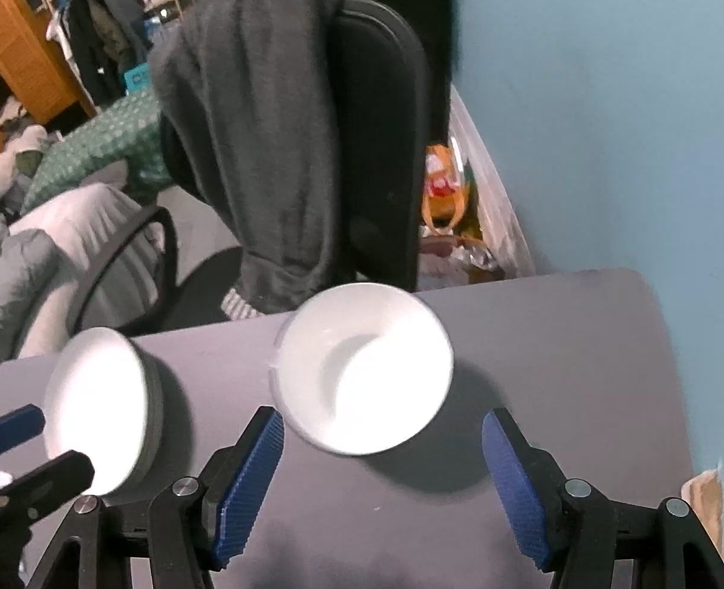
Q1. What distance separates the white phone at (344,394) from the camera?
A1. I can't spot any white phone.

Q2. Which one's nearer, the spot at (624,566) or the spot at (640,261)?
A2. Going with the spot at (624,566).

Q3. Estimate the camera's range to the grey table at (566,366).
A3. It's roughly 286 mm from the lens.

